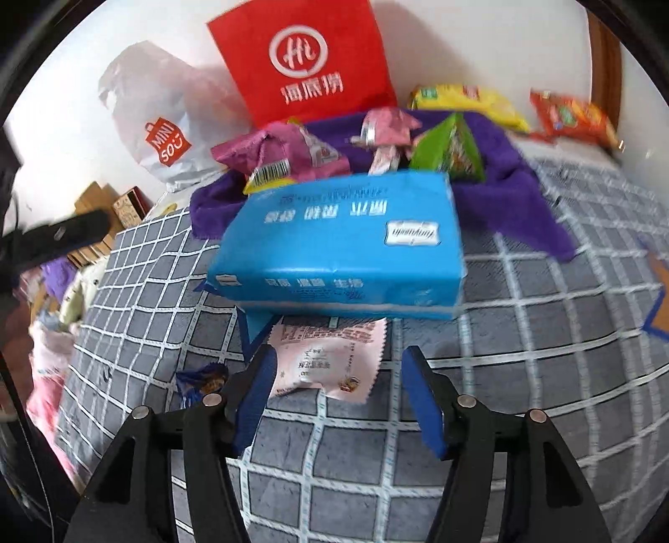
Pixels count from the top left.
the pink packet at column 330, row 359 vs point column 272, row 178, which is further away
Point column 272, row 178

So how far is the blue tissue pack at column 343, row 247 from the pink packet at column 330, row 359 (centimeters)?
6.6 cm

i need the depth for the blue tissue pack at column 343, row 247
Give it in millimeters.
133 mm

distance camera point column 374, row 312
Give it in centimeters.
15.7 cm

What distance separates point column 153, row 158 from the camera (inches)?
14.3 in

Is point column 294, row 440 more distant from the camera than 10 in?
No

